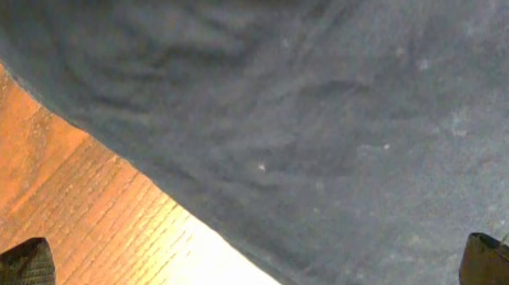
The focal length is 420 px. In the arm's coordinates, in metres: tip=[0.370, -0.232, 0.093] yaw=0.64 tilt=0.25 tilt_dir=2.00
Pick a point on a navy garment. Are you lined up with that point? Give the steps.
Navy garment: at (363, 60)
Going straight down, the gripper lands at: (242, 156)
Gap right in the image ~ 0.052 m
Gap up in the image ~ 0.043 m
Image right, in the arm's axes = (cos(yaw), sin(yaw)) = (cos(0.64), sin(0.64)) = (0.802, 0.597)
Image up, in the arm's axes = (-sin(yaw), cos(yaw)) = (-0.597, 0.802)
Move = gap right * image right + gap up * image up = 0.052 * (0.802, 0.597) + 0.043 * (-0.597, 0.802) = (0.016, 0.066) m
Target = tip + move = (0.370, -0.232) + (0.016, 0.066) = (0.386, -0.166) m
Length of the move = sqrt(0.016**2 + 0.066**2) = 0.068 m
Lined up (within 0.02 m)? 0.068 >= 0.02, so no
